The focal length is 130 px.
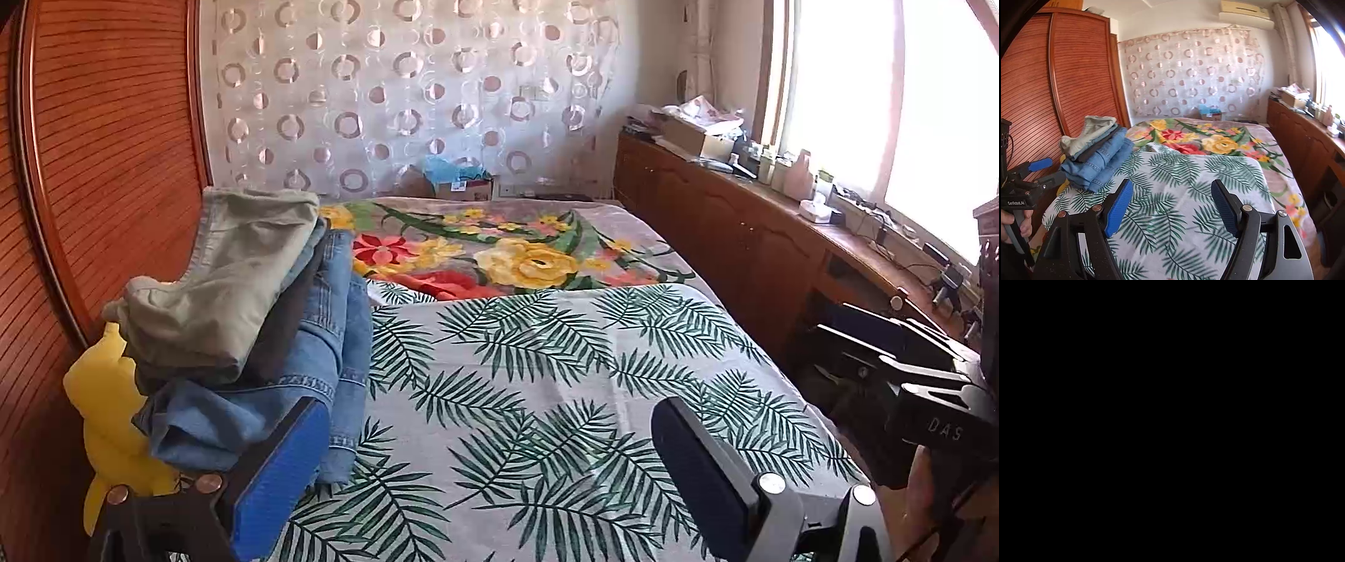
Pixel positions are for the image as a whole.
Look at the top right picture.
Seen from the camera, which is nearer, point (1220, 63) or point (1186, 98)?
point (1220, 63)

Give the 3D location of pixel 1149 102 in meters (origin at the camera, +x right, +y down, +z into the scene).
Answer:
(-0.377, -0.754, 2.162)

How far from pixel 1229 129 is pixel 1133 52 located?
1924mm

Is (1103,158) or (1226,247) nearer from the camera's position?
(1226,247)

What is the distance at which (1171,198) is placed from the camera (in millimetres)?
325

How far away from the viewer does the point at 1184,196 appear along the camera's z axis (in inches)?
12.82

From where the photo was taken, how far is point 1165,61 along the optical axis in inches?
68.61

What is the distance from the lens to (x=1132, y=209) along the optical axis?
29.9 cm

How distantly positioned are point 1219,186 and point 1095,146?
401mm

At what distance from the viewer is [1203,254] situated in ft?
0.617

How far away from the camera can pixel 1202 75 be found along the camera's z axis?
1738 millimetres

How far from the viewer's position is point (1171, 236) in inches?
9.18

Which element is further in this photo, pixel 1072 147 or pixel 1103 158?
pixel 1103 158

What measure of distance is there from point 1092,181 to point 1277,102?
2.123 m

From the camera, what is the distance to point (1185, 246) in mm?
210

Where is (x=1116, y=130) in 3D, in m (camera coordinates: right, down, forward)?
(-0.208, -0.061, 0.467)

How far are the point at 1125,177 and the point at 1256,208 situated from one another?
394 mm

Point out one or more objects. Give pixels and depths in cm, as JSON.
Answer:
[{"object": "palm-leaf sheet", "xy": [1183, 193], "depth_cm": 33.4}, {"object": "floral blanket", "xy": [1216, 140], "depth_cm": 107.8}]
